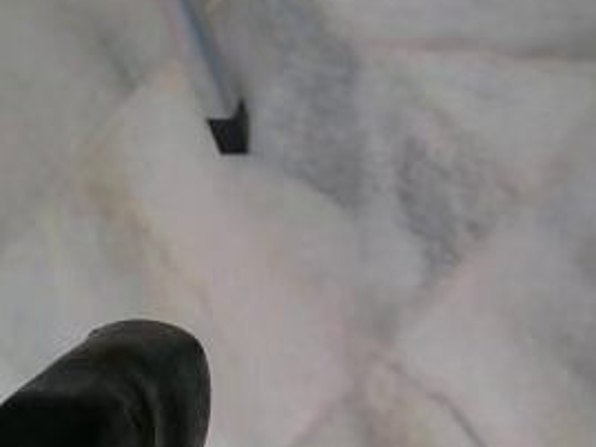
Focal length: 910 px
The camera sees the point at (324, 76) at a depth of 65.4 cm.
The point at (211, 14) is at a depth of 68.0 cm.
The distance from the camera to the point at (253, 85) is 66.7 cm.
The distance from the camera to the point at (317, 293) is 64.3 cm.
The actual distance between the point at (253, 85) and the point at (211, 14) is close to 6.1 cm.
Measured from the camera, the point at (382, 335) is 62.8 cm away.
